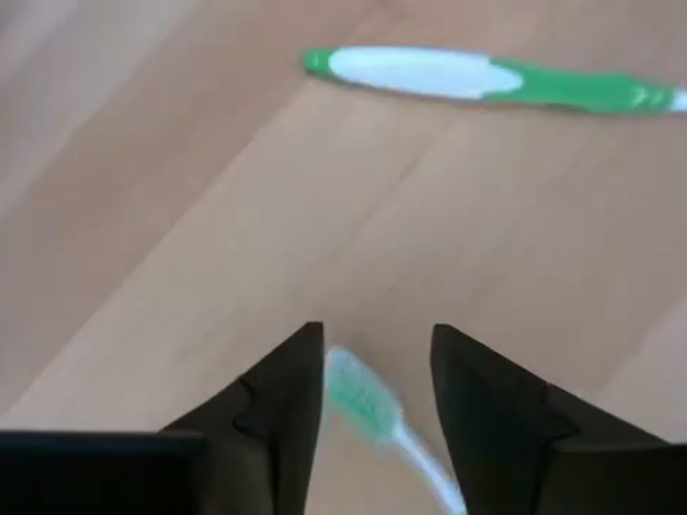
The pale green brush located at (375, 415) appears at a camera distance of 15.0 centimetres.
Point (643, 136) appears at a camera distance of 15.4 centimetres.
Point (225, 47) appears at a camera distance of 15.9 centimetres.
